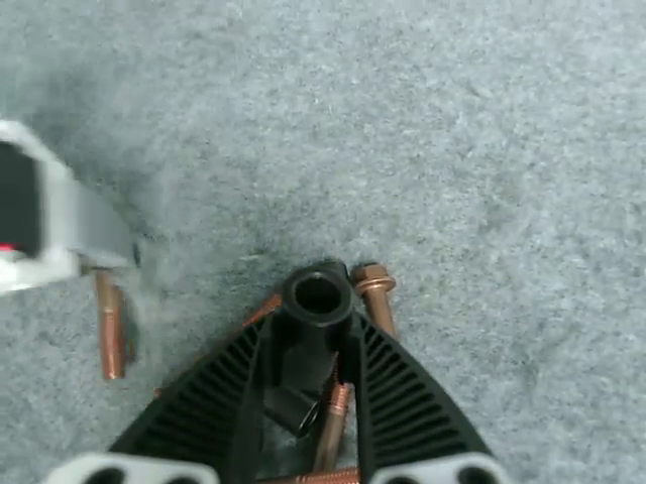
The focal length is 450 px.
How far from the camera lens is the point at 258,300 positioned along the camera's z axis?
0.216 m

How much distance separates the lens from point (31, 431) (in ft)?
0.648

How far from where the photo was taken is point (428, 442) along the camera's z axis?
0.085 m

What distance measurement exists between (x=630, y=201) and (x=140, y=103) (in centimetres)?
28.5

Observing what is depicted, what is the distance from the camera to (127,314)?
0.721 feet

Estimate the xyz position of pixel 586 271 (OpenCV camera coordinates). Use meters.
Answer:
(0.113, 0.013, 0.206)

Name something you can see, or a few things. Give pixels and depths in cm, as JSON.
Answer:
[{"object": "sleeve", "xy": [318, 294], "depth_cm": 12.8}]

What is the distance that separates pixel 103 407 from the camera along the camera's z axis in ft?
0.654

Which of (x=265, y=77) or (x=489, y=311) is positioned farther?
(x=265, y=77)

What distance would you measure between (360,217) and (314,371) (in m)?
0.114

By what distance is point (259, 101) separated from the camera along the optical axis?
281 mm

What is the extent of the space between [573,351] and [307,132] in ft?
0.576

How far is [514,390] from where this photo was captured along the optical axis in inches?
7.30

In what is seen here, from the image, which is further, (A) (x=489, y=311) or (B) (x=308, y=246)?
(B) (x=308, y=246)

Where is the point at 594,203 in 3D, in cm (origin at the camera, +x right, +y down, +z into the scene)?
(12.6, -1.9, 22.2)

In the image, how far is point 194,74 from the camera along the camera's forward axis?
30.1 centimetres

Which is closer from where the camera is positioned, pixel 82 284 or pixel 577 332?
pixel 577 332

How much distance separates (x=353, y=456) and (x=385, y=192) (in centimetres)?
12.6
